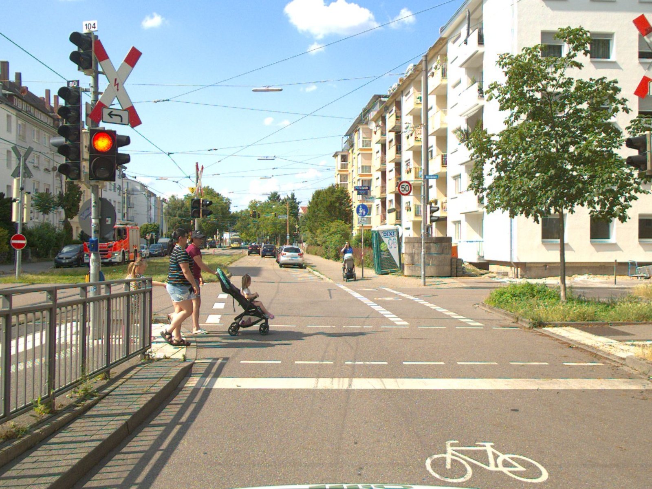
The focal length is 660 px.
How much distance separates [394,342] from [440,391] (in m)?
3.33

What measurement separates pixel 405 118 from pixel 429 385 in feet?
168

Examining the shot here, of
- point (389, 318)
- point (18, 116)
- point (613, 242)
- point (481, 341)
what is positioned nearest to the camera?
point (481, 341)

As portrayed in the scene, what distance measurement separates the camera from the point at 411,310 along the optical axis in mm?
15413

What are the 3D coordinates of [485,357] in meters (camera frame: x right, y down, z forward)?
(2.16, 1.45, 8.87)

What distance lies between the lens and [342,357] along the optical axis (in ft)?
28.6

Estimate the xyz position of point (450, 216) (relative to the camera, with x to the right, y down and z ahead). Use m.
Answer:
(8.07, -1.73, 42.51)

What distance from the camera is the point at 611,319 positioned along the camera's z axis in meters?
12.6

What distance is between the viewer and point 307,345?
31.9 feet

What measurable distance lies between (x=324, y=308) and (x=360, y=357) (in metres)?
7.25

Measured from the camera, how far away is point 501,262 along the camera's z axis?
34.0 meters

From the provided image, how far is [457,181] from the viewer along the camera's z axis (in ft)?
139

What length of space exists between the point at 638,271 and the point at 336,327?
931 inches

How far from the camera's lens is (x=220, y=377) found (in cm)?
737

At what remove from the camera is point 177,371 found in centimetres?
722

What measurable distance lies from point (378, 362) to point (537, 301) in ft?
25.3

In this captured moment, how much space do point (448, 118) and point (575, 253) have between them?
14.7m

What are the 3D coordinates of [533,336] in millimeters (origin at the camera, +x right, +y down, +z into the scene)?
(3462, 1469, 10997)

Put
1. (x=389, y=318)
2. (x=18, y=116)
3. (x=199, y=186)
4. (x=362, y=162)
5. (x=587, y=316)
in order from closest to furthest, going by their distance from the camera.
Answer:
(x=587, y=316) < (x=389, y=318) < (x=199, y=186) < (x=18, y=116) < (x=362, y=162)

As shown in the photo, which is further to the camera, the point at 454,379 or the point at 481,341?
the point at 481,341

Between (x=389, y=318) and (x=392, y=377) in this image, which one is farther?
(x=389, y=318)

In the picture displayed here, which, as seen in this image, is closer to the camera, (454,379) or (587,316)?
(454,379)

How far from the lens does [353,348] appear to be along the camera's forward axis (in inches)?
375
